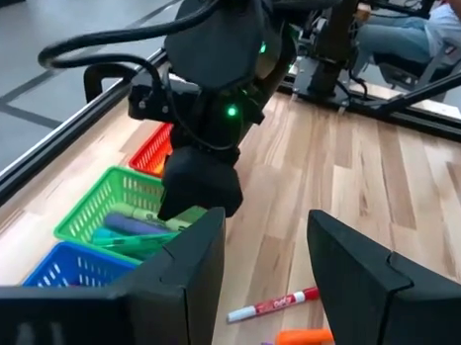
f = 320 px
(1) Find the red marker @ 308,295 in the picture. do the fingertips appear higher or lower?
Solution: Higher.
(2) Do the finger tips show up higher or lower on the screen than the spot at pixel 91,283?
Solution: Higher.
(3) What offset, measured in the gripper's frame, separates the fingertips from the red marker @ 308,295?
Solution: Right: 2.5 inches / down: 8.0 inches / forward: 7.8 inches.
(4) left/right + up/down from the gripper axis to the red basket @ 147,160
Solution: Left: 5.7 inches / down: 3.3 inches.
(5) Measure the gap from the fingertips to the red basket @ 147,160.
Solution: 14.4 inches.
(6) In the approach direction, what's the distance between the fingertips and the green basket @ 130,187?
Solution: 10.8 inches.
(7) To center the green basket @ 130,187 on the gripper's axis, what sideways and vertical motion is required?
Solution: Left: 6.0 inches / down: 4.0 inches.
